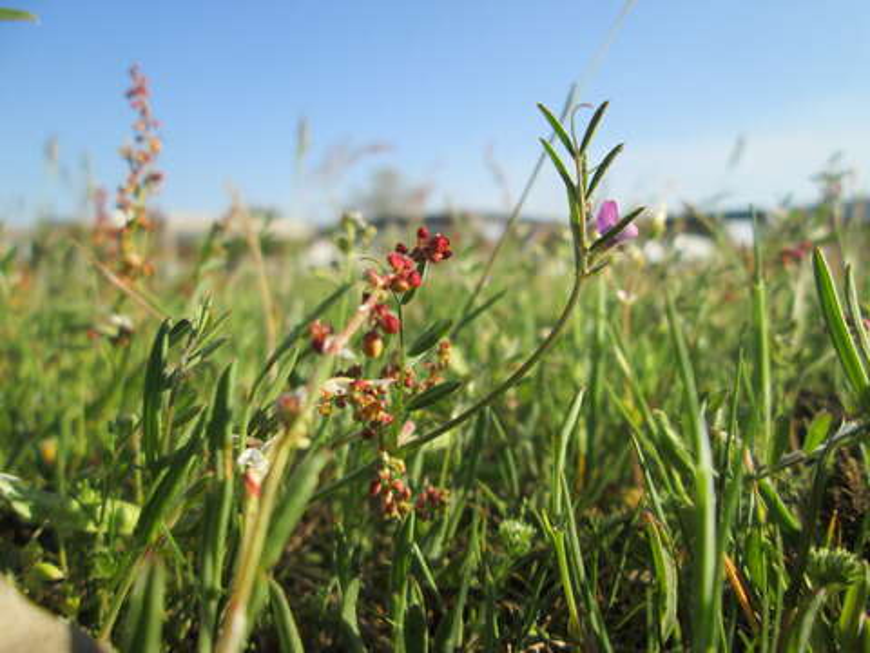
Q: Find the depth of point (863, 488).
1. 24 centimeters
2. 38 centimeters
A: 1
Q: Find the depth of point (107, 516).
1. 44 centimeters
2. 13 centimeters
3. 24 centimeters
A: 3
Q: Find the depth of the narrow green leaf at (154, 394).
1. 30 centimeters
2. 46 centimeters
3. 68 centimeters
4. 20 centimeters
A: 4
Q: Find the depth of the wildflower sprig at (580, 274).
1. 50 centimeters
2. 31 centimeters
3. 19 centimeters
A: 3
